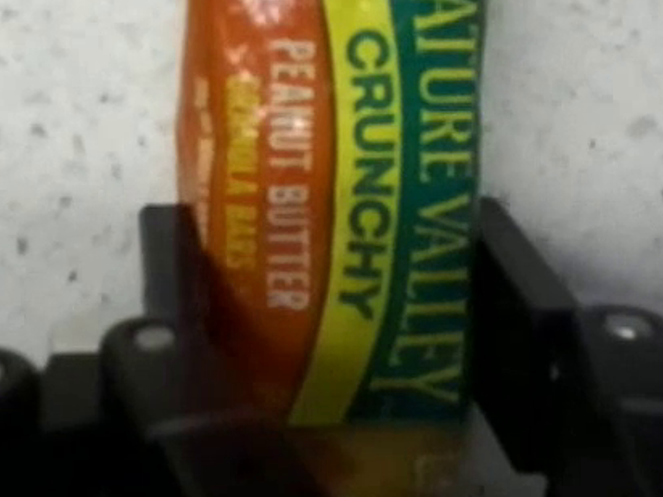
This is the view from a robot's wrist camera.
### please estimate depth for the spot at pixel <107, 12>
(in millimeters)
The spot at pixel <107, 12> appears at a camera distance of 171 mm.

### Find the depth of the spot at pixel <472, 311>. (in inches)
The spot at pixel <472, 311> sits 6.3 in from the camera.

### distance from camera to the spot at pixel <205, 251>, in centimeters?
The range from the camera to the spot at pixel <205, 251> is 15.4 cm.

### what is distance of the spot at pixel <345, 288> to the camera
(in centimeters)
The spot at pixel <345, 288> is at a depth of 15.3 cm.

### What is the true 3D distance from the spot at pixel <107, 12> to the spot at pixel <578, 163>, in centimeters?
As the crow flies, the spot at pixel <107, 12> to the spot at pixel <578, 163> is 7.3 cm.

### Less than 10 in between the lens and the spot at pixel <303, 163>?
yes

